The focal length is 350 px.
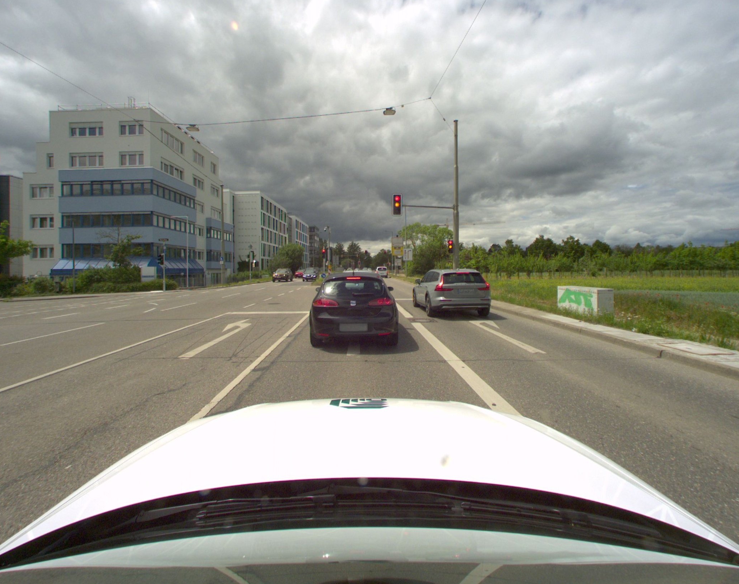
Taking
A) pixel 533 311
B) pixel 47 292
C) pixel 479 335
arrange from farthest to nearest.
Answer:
pixel 47 292
pixel 533 311
pixel 479 335

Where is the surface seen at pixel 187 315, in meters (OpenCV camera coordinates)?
(-6.46, 0.79, 12.07)

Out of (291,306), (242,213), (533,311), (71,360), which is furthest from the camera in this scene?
(242,213)

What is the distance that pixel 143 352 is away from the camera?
21.0 ft

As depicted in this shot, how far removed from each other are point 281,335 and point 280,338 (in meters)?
0.42

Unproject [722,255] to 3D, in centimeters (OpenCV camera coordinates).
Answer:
(6005, -645, 6222)

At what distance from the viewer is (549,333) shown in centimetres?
804

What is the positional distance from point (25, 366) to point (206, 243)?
174ft

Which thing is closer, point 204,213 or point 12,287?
point 12,287

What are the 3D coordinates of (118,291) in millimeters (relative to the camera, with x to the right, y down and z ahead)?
(-21865, -98, 29309)

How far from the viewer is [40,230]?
39742 millimetres

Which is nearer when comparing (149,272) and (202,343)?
(202,343)

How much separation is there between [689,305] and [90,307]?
26644 mm

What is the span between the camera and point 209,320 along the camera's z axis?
10.4m

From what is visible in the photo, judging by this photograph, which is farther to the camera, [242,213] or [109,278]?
[242,213]

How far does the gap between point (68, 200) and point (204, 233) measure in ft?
56.8

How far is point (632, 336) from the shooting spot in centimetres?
691

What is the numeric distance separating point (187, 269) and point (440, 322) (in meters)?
44.1

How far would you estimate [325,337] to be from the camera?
21.1 feet

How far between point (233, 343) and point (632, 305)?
59.6 feet

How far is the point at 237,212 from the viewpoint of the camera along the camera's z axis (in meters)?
76.3

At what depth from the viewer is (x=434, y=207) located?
22223 millimetres

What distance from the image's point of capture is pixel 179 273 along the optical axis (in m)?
42.7
